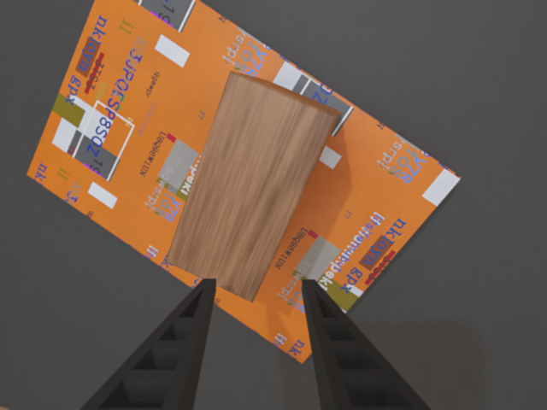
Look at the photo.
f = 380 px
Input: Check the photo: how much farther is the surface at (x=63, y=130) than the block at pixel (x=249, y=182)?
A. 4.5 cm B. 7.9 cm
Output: B
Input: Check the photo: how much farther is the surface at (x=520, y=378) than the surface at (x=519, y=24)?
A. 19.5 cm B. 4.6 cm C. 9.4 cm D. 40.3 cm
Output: B
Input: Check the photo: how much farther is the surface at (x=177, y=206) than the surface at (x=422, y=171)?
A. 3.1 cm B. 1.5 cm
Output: A
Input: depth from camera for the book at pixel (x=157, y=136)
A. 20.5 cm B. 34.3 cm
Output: A
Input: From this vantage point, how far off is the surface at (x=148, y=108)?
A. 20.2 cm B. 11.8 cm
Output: A
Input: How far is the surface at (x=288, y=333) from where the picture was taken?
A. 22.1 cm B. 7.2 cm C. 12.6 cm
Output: A
